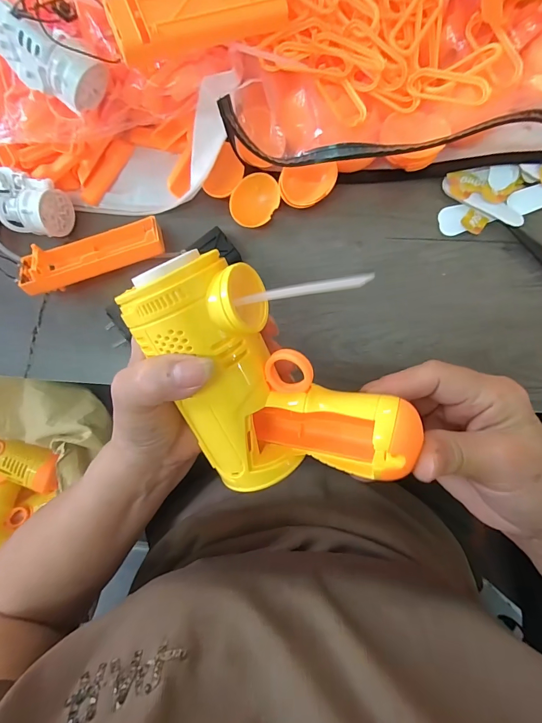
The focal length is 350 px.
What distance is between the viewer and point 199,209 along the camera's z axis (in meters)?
0.294

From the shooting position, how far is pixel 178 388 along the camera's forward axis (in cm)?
15.5

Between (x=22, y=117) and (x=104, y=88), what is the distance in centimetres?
6.4

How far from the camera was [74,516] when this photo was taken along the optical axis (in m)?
0.226

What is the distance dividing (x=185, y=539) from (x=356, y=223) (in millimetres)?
294

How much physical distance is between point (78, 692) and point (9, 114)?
36.6 cm

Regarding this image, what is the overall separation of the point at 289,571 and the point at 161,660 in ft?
0.258

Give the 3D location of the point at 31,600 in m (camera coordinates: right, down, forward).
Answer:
(-0.154, 0.154, 0.229)

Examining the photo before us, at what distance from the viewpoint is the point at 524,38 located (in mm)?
254

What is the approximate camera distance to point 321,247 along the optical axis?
290mm

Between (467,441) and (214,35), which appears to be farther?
(214,35)

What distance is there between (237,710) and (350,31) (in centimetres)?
39.7

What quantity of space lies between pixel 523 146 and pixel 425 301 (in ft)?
0.456

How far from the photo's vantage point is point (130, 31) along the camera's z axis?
0.690 ft

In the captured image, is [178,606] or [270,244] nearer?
[178,606]

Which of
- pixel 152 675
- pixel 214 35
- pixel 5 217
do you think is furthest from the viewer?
pixel 5 217

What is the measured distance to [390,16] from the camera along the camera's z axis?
0.810ft

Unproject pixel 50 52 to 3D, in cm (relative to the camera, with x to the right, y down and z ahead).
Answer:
(-14.3, -20.0, 22.9)

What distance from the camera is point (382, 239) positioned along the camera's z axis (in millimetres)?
286

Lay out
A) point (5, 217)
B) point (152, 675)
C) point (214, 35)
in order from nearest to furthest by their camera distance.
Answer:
point (152, 675), point (214, 35), point (5, 217)

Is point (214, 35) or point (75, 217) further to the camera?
point (75, 217)

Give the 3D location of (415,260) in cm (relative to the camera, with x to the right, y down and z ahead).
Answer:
(11.6, -8.1, 28.5)

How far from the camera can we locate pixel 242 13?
0.227m
